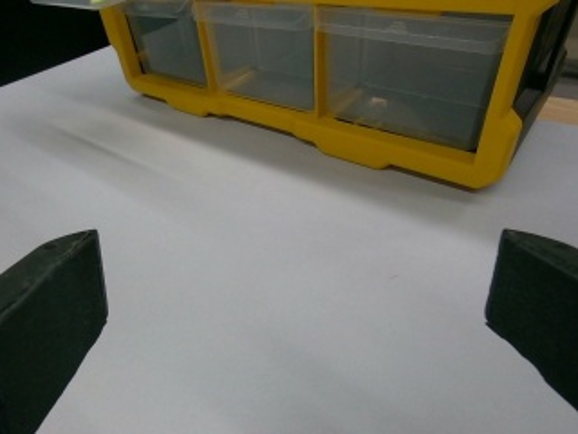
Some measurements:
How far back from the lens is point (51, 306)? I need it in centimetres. Estimated at 6.8 cm.
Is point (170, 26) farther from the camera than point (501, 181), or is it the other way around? Point (170, 26), it's more distant.
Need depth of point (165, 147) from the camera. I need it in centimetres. I'd say 34.9 cm.
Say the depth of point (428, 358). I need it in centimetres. I'd estimate 17.9 cm.
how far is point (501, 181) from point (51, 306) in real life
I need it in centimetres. Roughly 28.0 cm.
